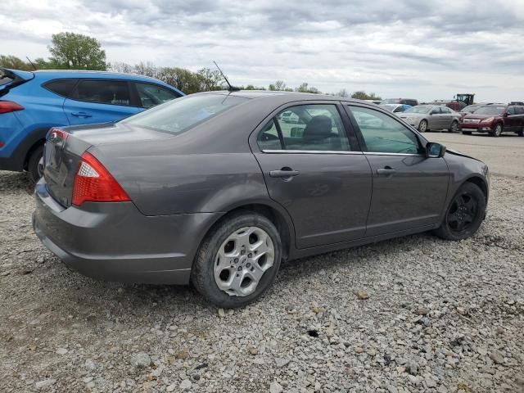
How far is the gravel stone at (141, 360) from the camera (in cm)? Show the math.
Edges: (130, 360), (151, 360)
Physical span ≈ 11.7 cm
Apparent span = 151 - 130 = 21 px
Focal length ≈ 430 px
Depth = focal length · physical span / apparent span = 430 · 11.7 / 21 = 239.6 cm
